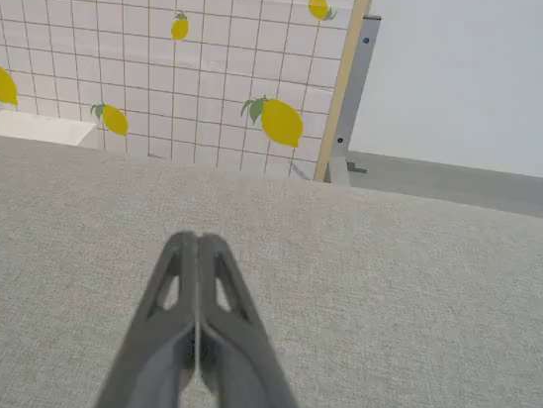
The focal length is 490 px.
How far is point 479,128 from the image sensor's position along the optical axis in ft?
3.672

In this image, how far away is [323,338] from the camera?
0.293 meters

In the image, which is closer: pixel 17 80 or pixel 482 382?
pixel 482 382

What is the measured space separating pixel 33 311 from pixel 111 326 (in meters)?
0.048

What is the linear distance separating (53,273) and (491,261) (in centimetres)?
31.6

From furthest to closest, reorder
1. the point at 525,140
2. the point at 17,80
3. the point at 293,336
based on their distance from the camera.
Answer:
1. the point at 525,140
2. the point at 17,80
3. the point at 293,336

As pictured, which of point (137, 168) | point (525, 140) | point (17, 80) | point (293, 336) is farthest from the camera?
point (525, 140)

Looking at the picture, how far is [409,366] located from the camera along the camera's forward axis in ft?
0.951

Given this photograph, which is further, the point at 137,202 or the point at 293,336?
the point at 137,202

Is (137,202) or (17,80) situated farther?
(17,80)

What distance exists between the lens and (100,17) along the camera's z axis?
850mm

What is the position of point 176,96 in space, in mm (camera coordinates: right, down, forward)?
(-180, -207, 927)

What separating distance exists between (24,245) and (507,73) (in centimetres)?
100.9

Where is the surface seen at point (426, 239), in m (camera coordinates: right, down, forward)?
(0.119, 0.027, 0.410)

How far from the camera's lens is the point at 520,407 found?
0.285 metres

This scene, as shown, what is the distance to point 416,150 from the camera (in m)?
1.155

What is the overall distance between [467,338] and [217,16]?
0.693 m

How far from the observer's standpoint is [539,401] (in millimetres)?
290

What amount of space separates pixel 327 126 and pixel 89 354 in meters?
0.747

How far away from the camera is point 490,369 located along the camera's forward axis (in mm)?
301

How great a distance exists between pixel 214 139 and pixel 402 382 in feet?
2.455

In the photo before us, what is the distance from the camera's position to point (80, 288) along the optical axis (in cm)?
29.0

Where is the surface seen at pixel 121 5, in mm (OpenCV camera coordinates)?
(-264, -356, 838)
